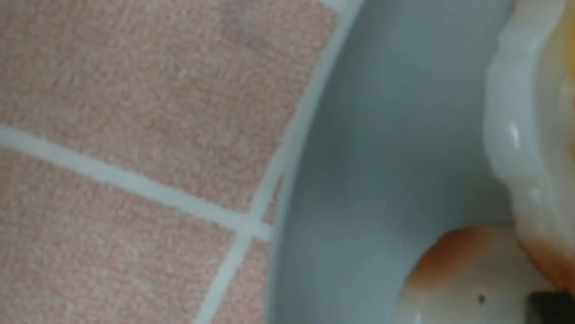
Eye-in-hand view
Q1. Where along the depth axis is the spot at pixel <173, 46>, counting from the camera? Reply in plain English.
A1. About 4.2 inches from the camera.

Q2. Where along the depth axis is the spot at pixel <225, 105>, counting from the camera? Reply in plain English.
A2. About 4.4 inches from the camera.

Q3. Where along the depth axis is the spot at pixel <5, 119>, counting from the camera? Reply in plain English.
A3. About 3.9 inches from the camera.

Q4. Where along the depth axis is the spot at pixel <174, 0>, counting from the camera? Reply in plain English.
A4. About 4.2 inches from the camera.

